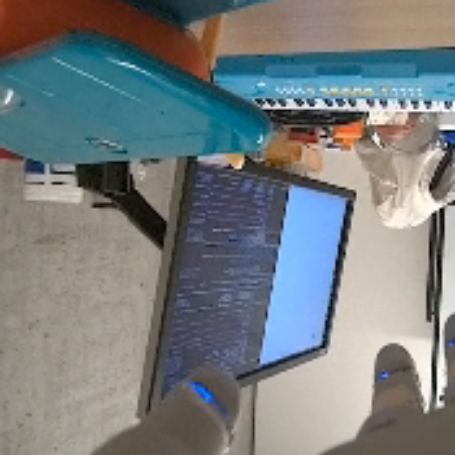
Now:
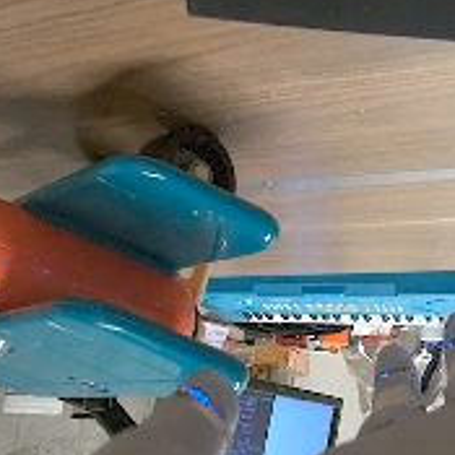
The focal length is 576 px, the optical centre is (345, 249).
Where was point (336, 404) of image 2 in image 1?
[350, 196]
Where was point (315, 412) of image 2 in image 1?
[329, 201]
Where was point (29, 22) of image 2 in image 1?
out of view
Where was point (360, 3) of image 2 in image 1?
out of view
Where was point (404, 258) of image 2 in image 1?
[427, 30]
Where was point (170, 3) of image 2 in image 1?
out of view
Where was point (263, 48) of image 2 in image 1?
out of view
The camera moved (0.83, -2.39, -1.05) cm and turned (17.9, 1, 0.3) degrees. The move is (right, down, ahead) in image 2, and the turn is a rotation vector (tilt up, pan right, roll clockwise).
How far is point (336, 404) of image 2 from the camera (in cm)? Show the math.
Same point in image 1: (350, 196)
Lens distortion: small, but non-square pixels can throw off triangulation
Estimated depth ≈ 132.4 cm
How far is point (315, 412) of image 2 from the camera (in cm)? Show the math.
Same point in image 1: (329, 201)
Lens distortion: small, but non-square pixels can throw off triangulation
Estimated depth ≈ 121.9 cm
